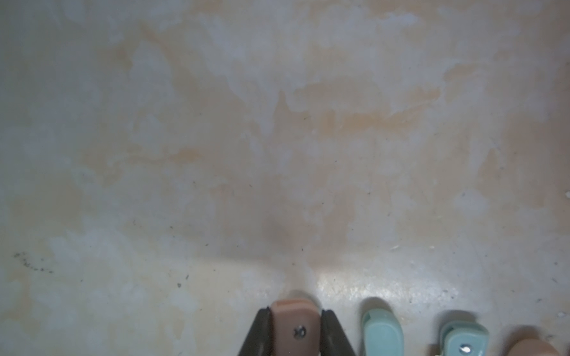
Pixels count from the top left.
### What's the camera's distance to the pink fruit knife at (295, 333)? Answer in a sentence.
The pink fruit knife at (295, 333) appears at a camera distance of 0.083 meters.

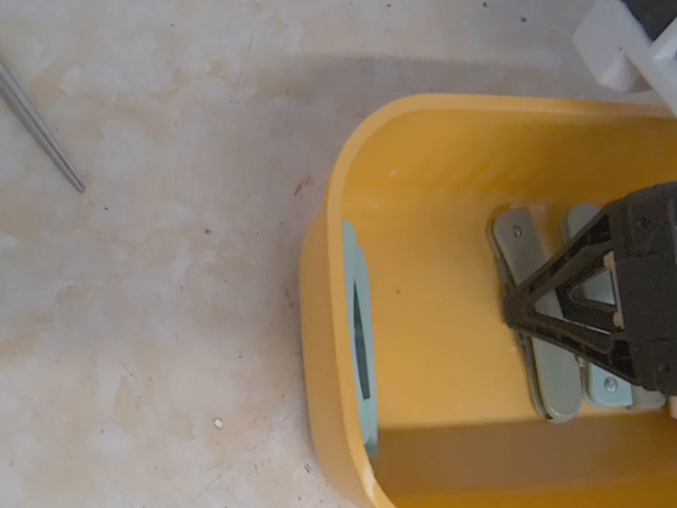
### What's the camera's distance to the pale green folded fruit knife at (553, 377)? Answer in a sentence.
The pale green folded fruit knife at (553, 377) appears at a camera distance of 0.322 meters.

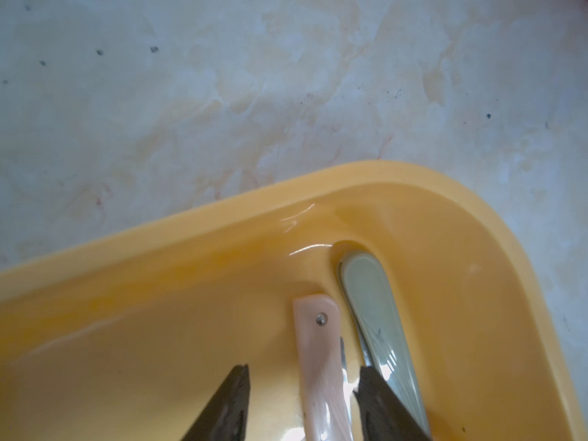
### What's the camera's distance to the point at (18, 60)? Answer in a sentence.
The point at (18, 60) appears at a camera distance of 0.099 meters.

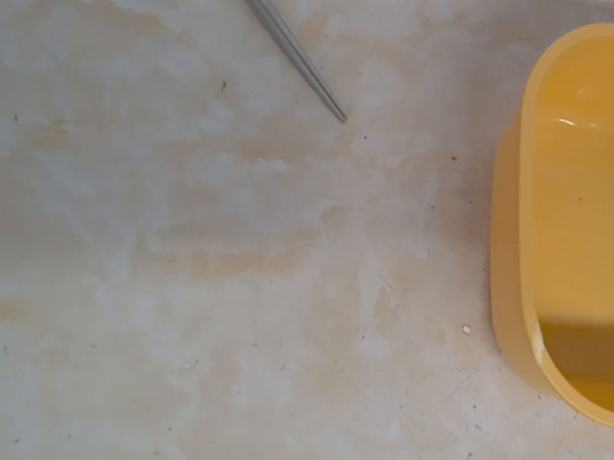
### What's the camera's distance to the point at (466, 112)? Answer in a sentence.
The point at (466, 112) appears at a camera distance of 0.297 meters.

